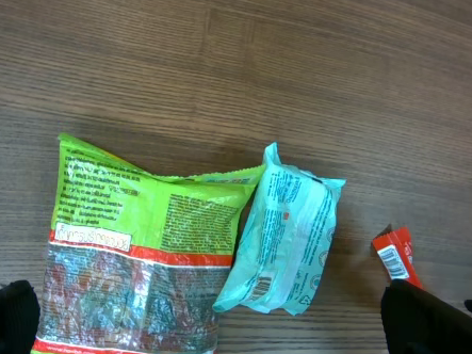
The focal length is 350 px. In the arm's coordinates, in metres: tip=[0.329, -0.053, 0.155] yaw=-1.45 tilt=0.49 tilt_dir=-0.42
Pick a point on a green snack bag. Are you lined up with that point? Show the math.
Green snack bag: pixel (143, 228)
Where the gripper would land: (154, 220)
Error right in the picture ≈ -0.008 m
Error up in the picture ≈ -0.006 m
Picture right, in the arm's axes = (cos(yaw), sin(yaw)) = (cos(-1.45), sin(-1.45)) = (0.121, -0.993)
Picture up, in the arm's axes = (-sin(yaw), cos(yaw)) = (0.993, 0.121)
Move = error right × picture right + error up × picture up = -0.008 × (0.121, -0.993) + (-0.006) × (0.993, 0.121) = (-0.007, 0.007) m
Goal = tip + move = (0.329, -0.053) + (-0.007, 0.007) = (0.322, -0.046) m
Distance to move = √((-0.007)² + 0.007²) = 0.010 m
Lined up (within 0.02 m)? 0.010 < 0.02, so yes
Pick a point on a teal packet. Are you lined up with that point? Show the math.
Teal packet: pixel (276, 273)
Where the gripper would land: (154, 220)
Error right in the picture ≈ 0.086 m
Error up in the picture ≈ -0.041 m
Picture right, in the arm's axes = (cos(yaw), sin(yaw)) = (cos(-1.45), sin(-1.45)) = (0.121, -0.993)
Picture up, in the arm's axes = (-sin(yaw), cos(yaw)) = (0.993, 0.121)
Move = error right × picture right + error up × picture up = 0.086 × (0.121, -0.993) + (-0.041) × (0.993, 0.121) = (-0.030, -0.090) m
Goal = tip + move = (0.329, -0.053) + (-0.030, -0.090) = (0.299, -0.143) m
Distance to move = √((-0.030)² + (-0.090)²) = 0.095 m
Lined up (within 0.02 m)? 0.095 ≥ 0.02, so no
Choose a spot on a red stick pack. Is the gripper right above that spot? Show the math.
Red stick pack: pixel (392, 244)
Where the gripper would land: (154, 220)
Error right in the picture ≈ 0.220 m
Error up in the picture ≈ -0.035 m
Picture right, in the arm's axes = (cos(yaw), sin(yaw)) = (cos(-1.45), sin(-1.45)) = (0.121, -0.993)
Picture up, in the arm's axes = (-sin(yaw), cos(yaw)) = (0.993, 0.121)
Move = error right × picture right + error up × picture up = 0.220 × (0.121, -0.993) + (-0.035) × (0.993, 0.121) = (-0.008, -0.223) m
Goal = tip + move = (0.329, -0.053) + (-0.008, -0.223) = (0.321, -0.276) m
Distance to move = √((-0.008)² + (-0.223)²) = 0.223 m
Lined up (within 0.02 m)? 0.223 ≥ 0.02, so no
